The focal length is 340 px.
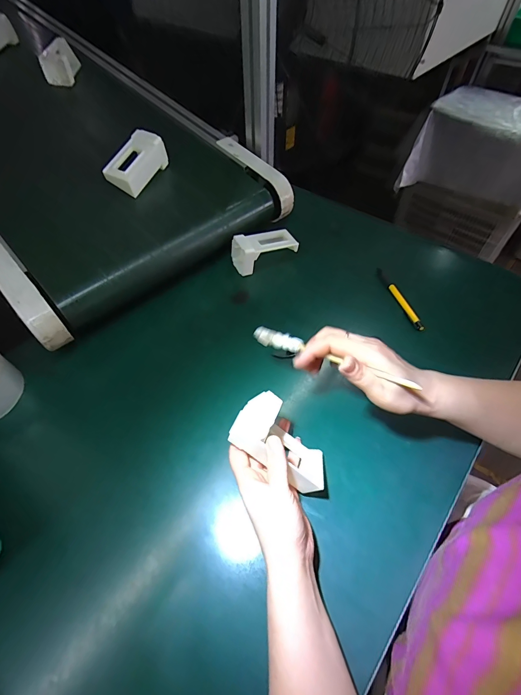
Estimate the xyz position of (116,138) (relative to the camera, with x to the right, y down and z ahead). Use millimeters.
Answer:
(-307, -447, 719)

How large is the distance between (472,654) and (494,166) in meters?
1.717

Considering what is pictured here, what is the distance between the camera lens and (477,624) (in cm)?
21.7

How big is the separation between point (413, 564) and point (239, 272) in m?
0.485

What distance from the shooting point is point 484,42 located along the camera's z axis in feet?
4.999

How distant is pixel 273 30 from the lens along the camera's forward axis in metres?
0.532

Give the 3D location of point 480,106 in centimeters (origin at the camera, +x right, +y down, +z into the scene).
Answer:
(92.4, -101.1, 141.0)

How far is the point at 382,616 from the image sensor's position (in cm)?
32.1

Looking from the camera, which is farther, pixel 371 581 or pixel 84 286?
pixel 84 286

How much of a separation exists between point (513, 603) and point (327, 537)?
179 millimetres

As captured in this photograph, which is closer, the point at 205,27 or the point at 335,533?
the point at 335,533

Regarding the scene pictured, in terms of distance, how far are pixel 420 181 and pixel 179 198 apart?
4.896ft

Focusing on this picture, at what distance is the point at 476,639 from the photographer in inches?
8.32

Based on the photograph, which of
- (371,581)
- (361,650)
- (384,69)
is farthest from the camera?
(384,69)

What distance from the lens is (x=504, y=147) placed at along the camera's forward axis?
4.354 feet

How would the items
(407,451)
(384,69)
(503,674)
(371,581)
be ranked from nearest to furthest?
(503,674)
(371,581)
(407,451)
(384,69)

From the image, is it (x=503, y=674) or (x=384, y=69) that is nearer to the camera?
(x=503, y=674)

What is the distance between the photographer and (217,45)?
772 mm

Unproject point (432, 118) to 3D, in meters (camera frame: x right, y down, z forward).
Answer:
(0.719, -0.954, 1.404)

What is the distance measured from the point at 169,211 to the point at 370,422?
0.448 metres

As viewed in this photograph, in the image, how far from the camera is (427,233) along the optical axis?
5.782 feet

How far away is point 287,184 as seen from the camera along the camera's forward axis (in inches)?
24.46

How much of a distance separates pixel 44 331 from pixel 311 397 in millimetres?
366
